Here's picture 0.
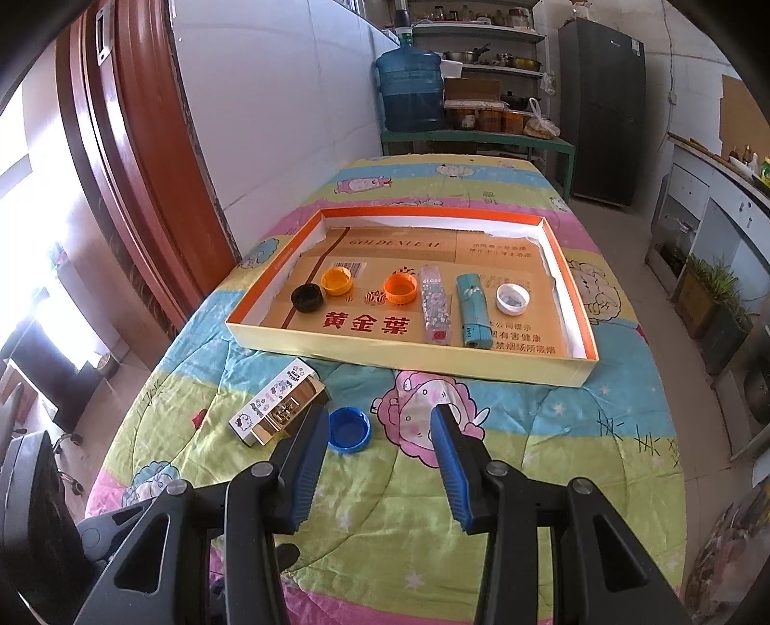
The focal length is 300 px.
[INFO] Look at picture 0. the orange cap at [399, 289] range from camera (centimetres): 28
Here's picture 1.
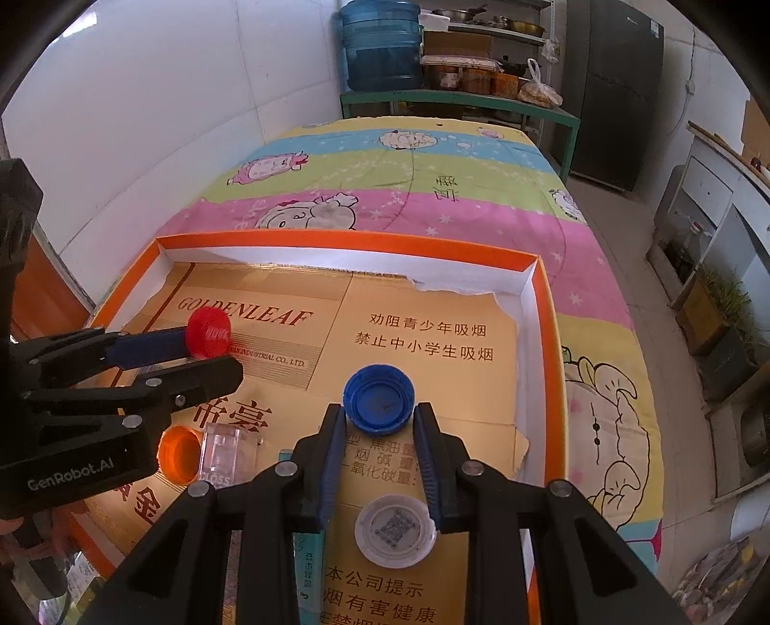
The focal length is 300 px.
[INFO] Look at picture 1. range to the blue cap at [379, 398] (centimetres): 13
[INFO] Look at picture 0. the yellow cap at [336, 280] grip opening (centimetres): 3
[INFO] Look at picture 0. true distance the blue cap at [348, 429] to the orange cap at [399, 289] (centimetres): 14
